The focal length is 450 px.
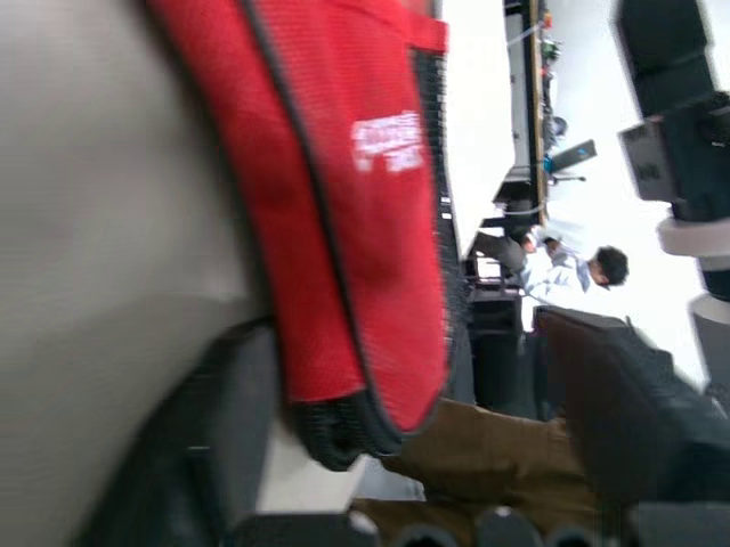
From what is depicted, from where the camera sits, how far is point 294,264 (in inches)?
3.59

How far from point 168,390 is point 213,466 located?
1.8 centimetres

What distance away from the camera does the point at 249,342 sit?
87 mm

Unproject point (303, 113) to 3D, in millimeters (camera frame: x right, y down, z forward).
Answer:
(-11, -29, 79)

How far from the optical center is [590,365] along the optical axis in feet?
0.273

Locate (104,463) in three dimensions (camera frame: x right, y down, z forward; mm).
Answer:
(-40, 29, 68)

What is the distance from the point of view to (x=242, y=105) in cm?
7.6

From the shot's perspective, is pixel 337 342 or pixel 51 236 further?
pixel 337 342

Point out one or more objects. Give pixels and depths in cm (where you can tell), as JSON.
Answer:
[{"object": "small white logo", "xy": [386, 140], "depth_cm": 10.3}, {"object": "person", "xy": [569, 268]}]

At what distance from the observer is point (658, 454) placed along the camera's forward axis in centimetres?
6.4

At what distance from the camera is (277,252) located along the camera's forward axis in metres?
0.090

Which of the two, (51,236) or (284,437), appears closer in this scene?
(51,236)

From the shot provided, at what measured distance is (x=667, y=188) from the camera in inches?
5.68

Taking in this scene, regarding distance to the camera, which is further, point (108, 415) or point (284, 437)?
point (284, 437)

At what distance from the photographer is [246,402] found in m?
0.081

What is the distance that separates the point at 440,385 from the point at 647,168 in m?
0.104

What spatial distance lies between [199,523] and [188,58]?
0.243 ft

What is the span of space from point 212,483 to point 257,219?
1.88 inches
